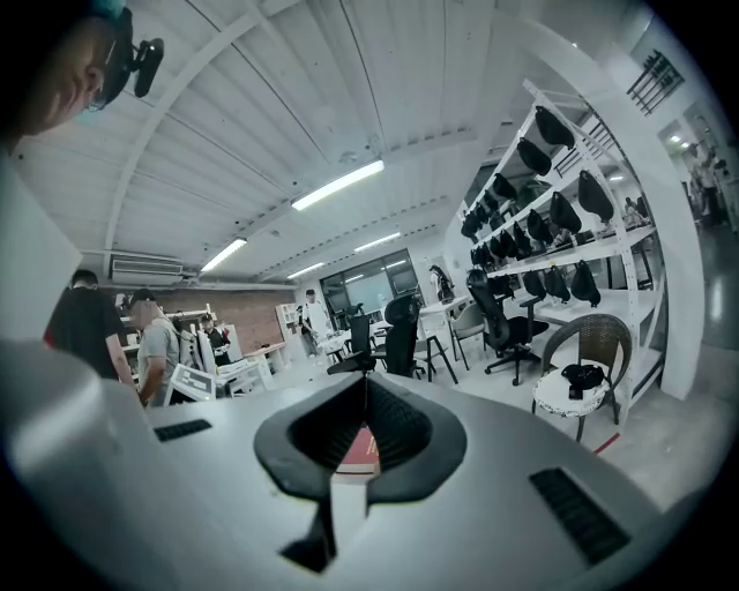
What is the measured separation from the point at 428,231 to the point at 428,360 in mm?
3708

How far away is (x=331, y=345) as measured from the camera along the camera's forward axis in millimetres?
2652

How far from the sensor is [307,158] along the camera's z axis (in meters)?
1.693

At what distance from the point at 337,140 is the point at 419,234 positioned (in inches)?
131.19

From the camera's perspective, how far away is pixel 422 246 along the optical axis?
444.5 centimetres

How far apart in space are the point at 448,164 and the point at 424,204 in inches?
51.47

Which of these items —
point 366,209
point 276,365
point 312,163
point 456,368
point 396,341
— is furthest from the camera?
point 276,365

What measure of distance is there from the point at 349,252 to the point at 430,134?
310.5 cm

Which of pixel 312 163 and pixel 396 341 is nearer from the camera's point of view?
pixel 396 341

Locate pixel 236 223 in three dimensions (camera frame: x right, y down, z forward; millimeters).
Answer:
(-2117, -1057, 2278)

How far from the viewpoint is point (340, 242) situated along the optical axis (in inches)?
165.29

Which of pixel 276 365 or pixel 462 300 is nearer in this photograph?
pixel 462 300

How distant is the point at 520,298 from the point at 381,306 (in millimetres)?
3259

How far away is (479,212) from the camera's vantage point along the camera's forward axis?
1.669 metres

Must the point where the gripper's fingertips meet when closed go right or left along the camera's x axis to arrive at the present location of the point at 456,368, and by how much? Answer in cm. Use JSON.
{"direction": "right", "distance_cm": 115.2}

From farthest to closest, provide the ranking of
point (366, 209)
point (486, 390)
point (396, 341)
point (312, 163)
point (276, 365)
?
1. point (276, 365)
2. point (366, 209)
3. point (312, 163)
4. point (486, 390)
5. point (396, 341)

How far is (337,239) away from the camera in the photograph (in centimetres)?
420.0

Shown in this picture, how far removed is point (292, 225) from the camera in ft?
9.737

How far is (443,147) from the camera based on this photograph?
1.744m

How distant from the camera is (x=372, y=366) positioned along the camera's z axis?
208.7cm

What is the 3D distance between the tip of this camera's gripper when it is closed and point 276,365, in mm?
5364

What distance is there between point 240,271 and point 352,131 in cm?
425.0

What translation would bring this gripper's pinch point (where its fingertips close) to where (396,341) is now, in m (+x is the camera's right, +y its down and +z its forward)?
(0.163, 0.241, 0.860)

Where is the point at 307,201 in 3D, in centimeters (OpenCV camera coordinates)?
(-75.1, -107.9, 192.9)

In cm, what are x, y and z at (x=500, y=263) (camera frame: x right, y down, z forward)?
(156.9, -31.1, 178.7)

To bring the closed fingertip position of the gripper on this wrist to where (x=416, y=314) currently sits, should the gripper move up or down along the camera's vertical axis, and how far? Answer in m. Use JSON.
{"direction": "down", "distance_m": 0.107}

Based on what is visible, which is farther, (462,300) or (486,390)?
(462,300)
